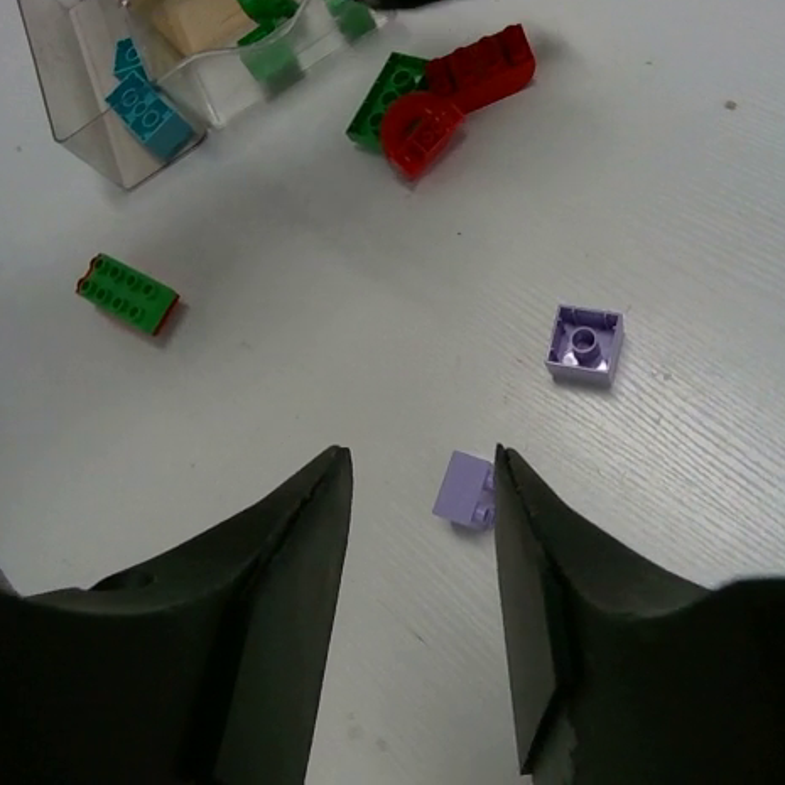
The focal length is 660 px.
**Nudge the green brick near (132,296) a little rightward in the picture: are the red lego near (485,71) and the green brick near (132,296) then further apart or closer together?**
Closer together.

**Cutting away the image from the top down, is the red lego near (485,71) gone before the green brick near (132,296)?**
Yes.

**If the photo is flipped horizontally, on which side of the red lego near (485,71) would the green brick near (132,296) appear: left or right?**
Right.

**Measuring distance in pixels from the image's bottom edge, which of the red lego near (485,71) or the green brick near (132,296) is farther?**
The red lego.

